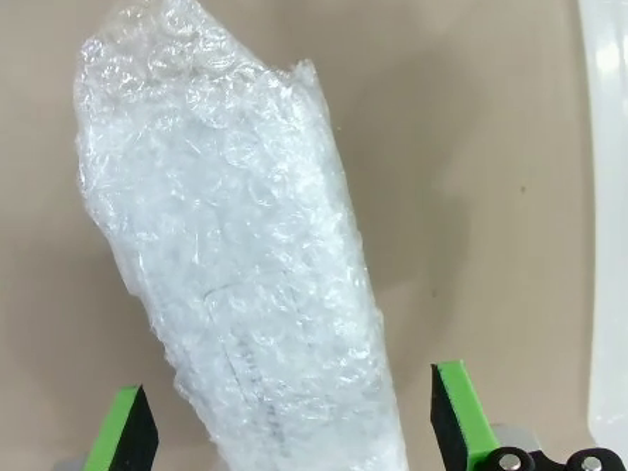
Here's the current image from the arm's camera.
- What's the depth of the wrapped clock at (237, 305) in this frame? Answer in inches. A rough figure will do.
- I'd say 4 in.
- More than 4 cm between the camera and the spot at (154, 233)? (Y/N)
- Y
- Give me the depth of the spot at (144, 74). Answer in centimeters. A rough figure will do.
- Its depth is about 10 cm.
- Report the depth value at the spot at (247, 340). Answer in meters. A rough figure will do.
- Approximately 0.12 m.
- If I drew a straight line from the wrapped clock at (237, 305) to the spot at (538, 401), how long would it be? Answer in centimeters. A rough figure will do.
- Looks like 21 cm.
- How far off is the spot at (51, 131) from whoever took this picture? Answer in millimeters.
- Maybe 169 mm.
